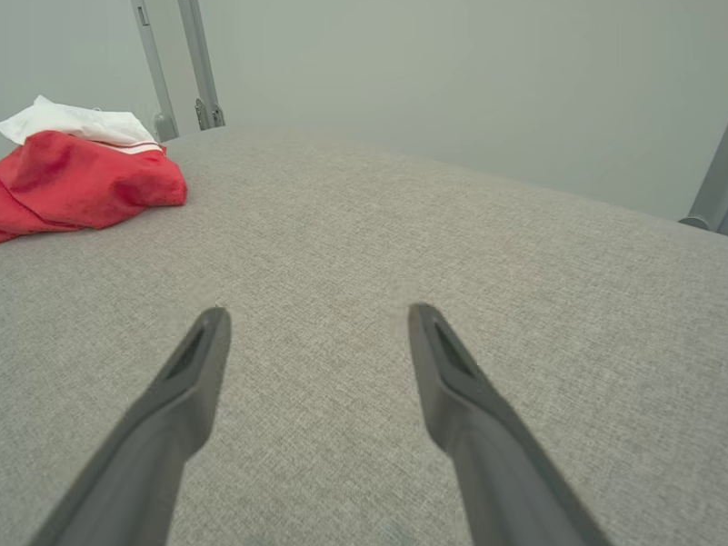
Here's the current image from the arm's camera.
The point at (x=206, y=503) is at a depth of 16.5 centimeters.
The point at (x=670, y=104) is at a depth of 55.2 centimeters.
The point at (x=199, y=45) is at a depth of 97.9 centimeters.
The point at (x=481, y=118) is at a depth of 68.9 centimeters.
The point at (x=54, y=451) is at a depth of 18.5 centimeters.
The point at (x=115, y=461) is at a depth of 6.2 centimeters.
